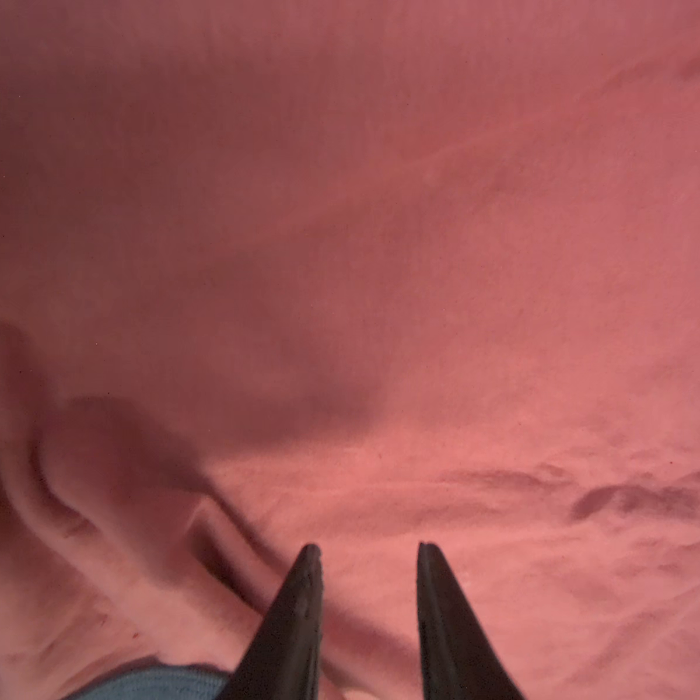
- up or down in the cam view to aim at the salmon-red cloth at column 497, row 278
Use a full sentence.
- Going by the hand-eye camera, the hand must shift toward the salmon-red cloth up.
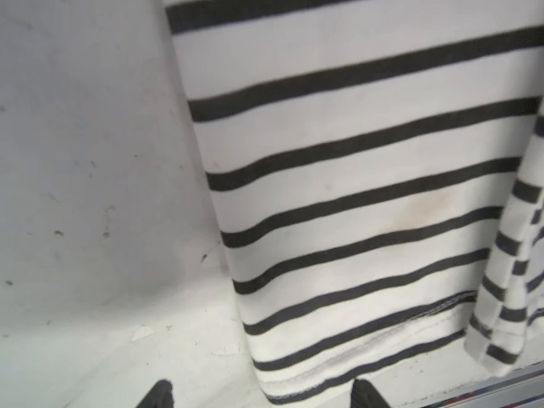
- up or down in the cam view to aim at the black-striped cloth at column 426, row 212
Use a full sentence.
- Going by the hand-eye camera, the hand must shift toward the black-striped cloth up.
